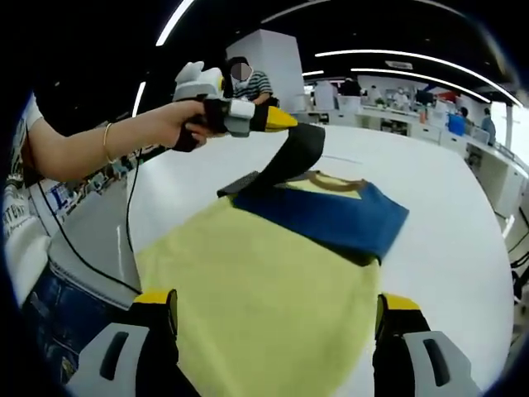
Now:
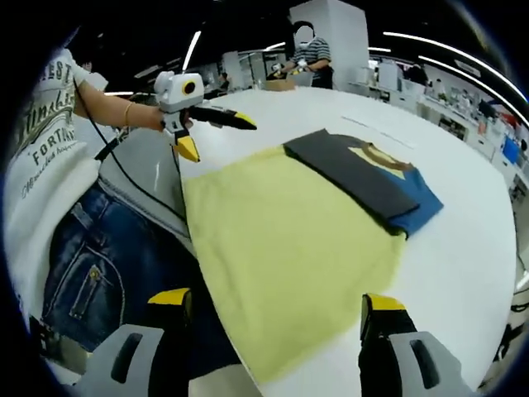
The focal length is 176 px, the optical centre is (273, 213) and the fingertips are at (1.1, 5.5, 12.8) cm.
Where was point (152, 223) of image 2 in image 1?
[110, 306]
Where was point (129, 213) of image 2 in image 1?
[84, 298]
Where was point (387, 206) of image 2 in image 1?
[349, 234]
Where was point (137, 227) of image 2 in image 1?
[96, 312]
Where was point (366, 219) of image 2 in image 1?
[331, 256]
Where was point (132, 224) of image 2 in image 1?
[90, 309]
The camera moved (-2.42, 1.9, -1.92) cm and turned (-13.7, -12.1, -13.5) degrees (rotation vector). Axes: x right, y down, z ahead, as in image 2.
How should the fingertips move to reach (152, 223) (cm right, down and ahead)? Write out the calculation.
Match in image 1: (110, 306)
Lens distortion: too large to triangulate
Depth by eye ≈ 22.3 cm
Right of the camera ≈ -18.6 cm
Down from the camera ≈ 1.6 cm
From the fingertips = (right, down, depth) - fingertips = (-18.6, 1.6, 22.3) - (1.1, 5.5, 12.8) = (-19.7, -3.9, 9.5) cm
Between the fingers? no
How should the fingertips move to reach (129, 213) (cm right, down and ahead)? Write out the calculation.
Match in image 1: (84, 298)
Lens distortion: too large to triangulate
Depth by eye ≈ 17.2 cm
Right of the camera ≈ -18.8 cm
Down from the camera ≈ 0.1 cm
From the fingertips = (right, down, depth) - fingertips = (-18.8, 0.1, 17.2) - (1.1, 5.5, 12.8) = (-19.9, -5.4, 4.4) cm
Between the fingers? no
